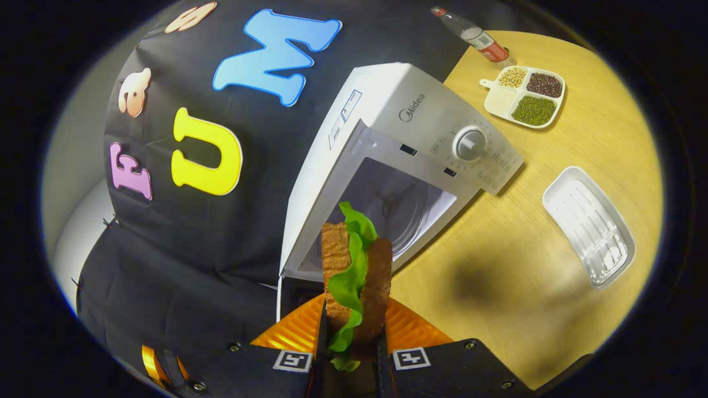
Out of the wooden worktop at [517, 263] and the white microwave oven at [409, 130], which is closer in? The white microwave oven
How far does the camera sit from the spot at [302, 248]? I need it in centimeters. 32.1 cm
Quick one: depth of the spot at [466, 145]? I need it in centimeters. 19.4 cm
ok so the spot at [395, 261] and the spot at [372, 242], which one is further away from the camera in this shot The spot at [395, 261]
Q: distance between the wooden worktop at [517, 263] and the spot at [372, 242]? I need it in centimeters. 24.8 cm
